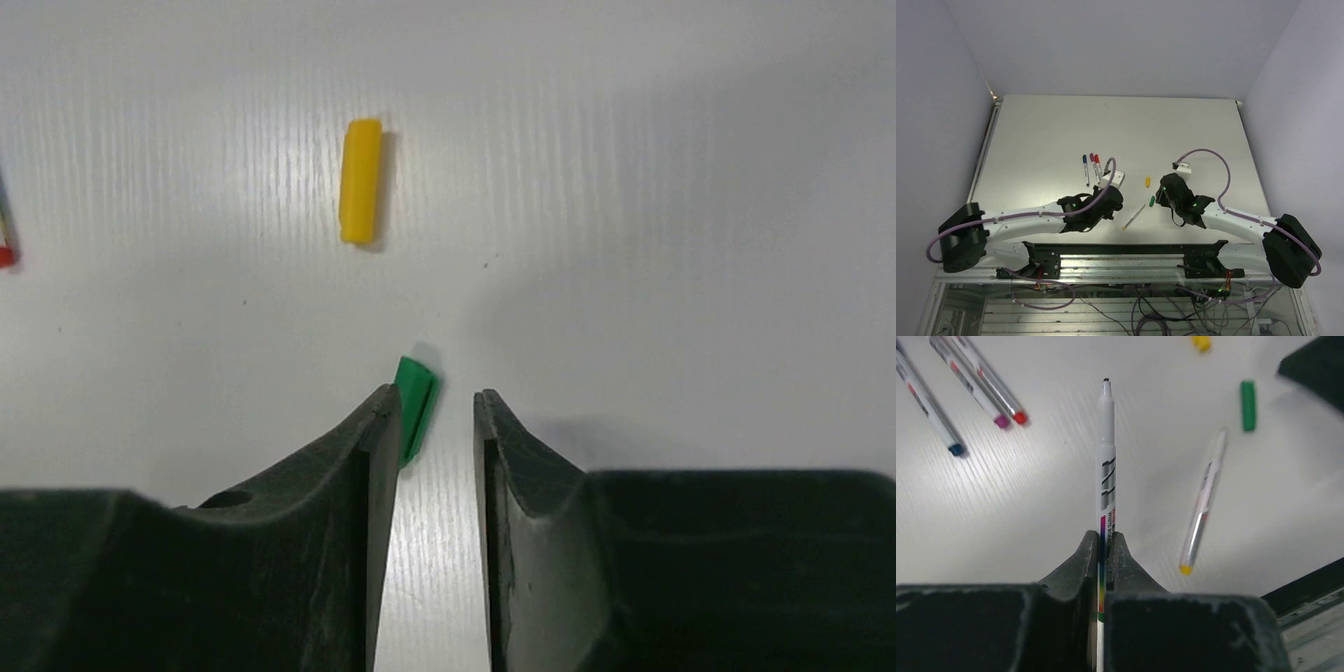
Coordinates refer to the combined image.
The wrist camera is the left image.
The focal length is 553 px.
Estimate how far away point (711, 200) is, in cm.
16.5
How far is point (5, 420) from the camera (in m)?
0.242
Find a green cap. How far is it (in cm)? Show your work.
Pixel: (415, 399)
Endpoints: (417, 361), (417, 453)
Size in the image = 453 - 361 = 92 px
Real size ≈ 3.3 cm
Distance = focal length × real size / size in the image = 553 × 3.3 / 92 = 19.8 cm
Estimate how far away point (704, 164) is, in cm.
16.5
